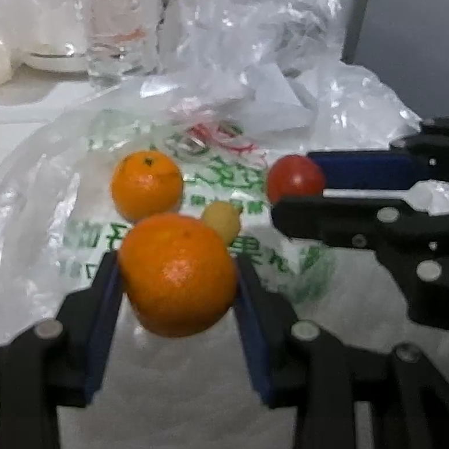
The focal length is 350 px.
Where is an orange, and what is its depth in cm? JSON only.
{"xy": [175, 263], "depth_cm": 9.8}
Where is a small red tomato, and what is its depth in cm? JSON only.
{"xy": [293, 174], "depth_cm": 13.9}
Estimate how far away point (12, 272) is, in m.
0.141
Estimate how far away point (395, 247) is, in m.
0.090
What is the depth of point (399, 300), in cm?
17.7
